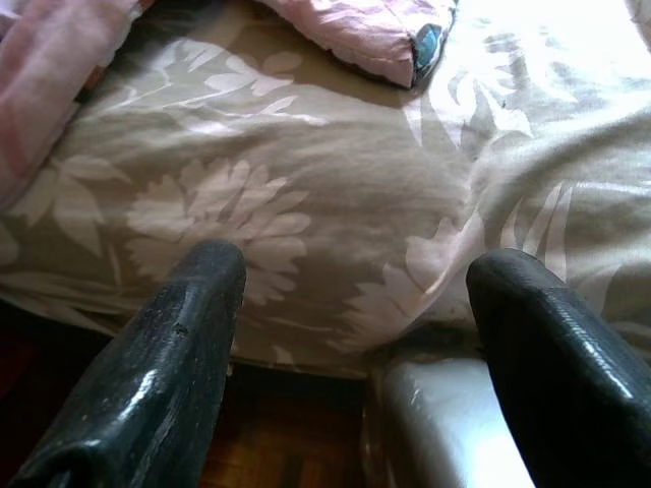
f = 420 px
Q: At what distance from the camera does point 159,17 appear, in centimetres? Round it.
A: 28 centimetres.
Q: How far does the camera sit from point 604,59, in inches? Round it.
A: 10 inches.
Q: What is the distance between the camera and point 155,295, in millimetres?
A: 71 millimetres.
